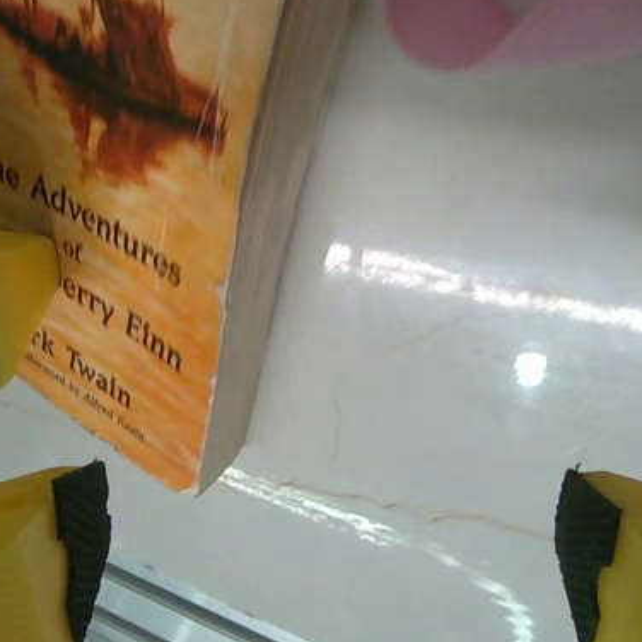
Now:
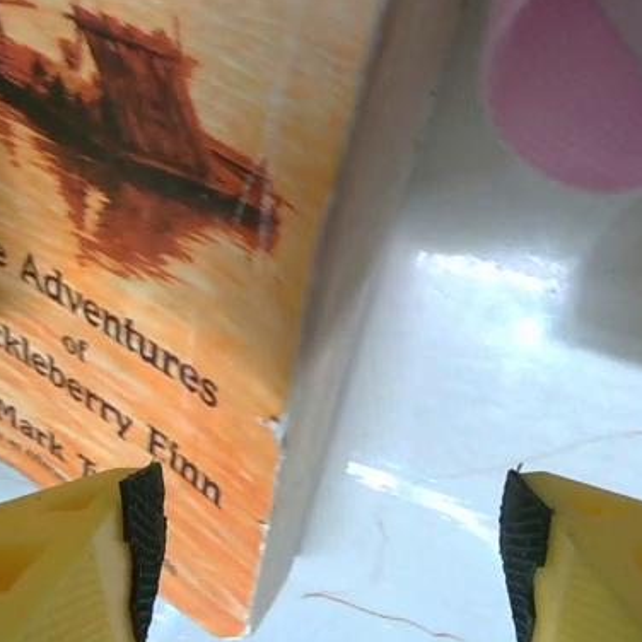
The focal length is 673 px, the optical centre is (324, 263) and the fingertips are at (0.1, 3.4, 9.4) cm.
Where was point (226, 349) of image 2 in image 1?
[187, 235]
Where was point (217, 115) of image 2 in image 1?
[187, 58]
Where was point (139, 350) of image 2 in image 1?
[123, 246]
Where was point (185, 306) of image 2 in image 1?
[159, 205]
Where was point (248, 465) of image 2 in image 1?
[201, 329]
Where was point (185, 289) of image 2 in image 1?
[159, 191]
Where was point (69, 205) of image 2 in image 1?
[76, 133]
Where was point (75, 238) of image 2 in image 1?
[80, 159]
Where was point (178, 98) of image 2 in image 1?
[161, 47]
